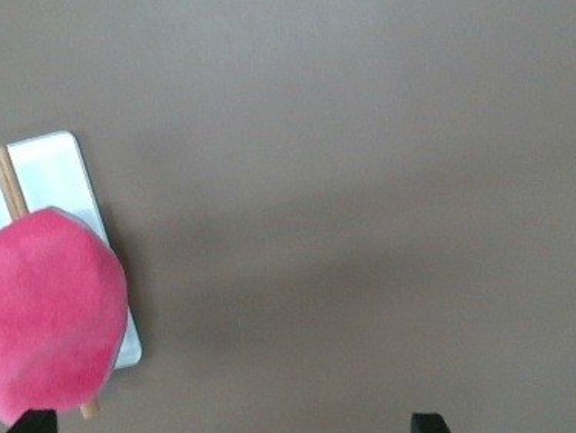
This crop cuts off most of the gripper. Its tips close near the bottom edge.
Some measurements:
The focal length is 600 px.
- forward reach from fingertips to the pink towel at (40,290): 29.8 centimeters
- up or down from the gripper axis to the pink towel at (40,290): down
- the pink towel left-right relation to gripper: left
